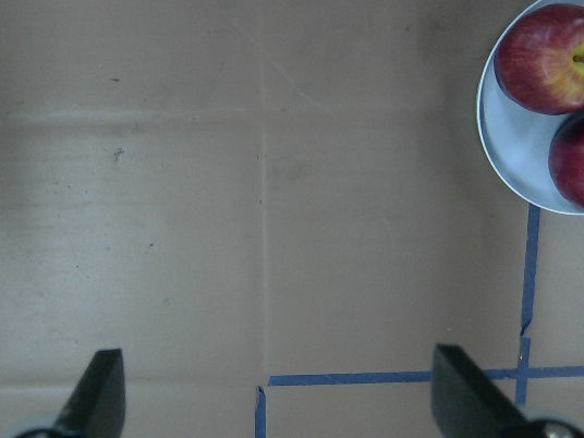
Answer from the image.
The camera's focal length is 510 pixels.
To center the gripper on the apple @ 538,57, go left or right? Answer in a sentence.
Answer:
Relative to the gripper, the apple @ 538,57 is on the right.
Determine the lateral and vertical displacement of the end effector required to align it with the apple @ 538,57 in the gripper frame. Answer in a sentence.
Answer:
The alignment correction needed for the apple @ 538,57 in the gripper frame is 7.5in right and 4.7in up.
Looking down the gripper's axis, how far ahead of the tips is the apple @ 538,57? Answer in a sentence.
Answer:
The forward distance from the fingertips along the gripper's pointing direction to the apple @ 538,57 is 7.8in.
